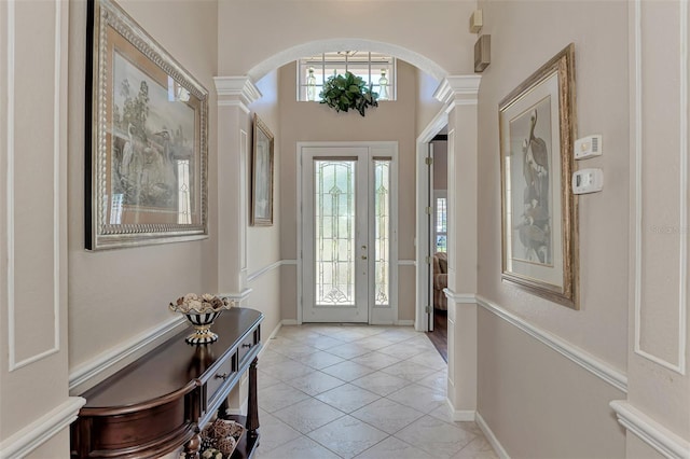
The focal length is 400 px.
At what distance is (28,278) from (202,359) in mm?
735

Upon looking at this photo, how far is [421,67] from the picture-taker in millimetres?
2742

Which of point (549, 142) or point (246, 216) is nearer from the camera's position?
point (549, 142)

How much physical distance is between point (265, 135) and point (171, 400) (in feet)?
9.94

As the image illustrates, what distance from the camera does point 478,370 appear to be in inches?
101

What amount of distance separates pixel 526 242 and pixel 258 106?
273 cm

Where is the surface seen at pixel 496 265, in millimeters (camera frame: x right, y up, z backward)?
(853, -203, -2234)

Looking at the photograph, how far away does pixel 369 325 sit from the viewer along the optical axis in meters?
4.93

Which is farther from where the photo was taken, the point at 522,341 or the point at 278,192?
the point at 278,192

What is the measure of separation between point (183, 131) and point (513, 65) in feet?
5.61

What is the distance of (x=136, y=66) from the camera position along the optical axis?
1550 millimetres

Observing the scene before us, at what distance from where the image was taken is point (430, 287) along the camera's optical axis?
4707 mm

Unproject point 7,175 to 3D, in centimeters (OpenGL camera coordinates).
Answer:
(-73, 12, -85)

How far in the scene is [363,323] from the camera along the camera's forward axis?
16.4 feet

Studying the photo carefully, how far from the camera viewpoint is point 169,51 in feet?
6.25

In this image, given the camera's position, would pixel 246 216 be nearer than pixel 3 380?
No

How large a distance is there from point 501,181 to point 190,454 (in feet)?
6.15

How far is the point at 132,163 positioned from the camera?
1531 millimetres

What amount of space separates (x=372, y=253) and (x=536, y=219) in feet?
10.8

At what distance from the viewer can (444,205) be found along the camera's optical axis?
7.61m

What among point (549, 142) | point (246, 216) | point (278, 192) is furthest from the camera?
point (278, 192)

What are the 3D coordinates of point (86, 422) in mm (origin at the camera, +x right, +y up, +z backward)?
(-726, -544, -1116)

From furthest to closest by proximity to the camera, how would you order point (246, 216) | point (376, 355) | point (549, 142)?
point (376, 355) → point (246, 216) → point (549, 142)
